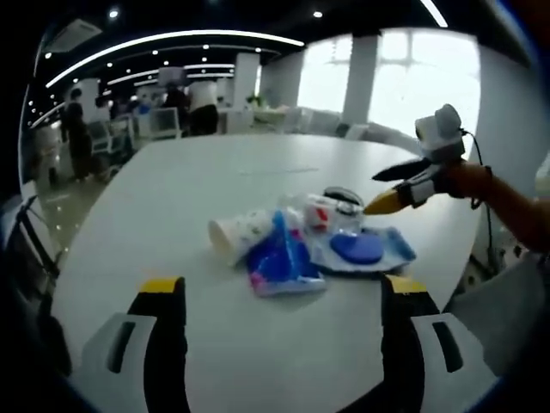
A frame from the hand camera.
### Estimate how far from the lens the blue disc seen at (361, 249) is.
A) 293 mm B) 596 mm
A

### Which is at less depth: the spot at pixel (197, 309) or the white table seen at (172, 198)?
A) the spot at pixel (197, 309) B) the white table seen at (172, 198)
A

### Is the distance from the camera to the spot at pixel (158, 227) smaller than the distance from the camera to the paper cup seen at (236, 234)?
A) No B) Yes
A

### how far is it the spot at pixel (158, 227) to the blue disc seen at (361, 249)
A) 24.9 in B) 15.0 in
B

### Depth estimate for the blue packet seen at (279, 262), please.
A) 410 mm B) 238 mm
B

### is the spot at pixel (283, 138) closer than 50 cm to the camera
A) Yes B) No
B

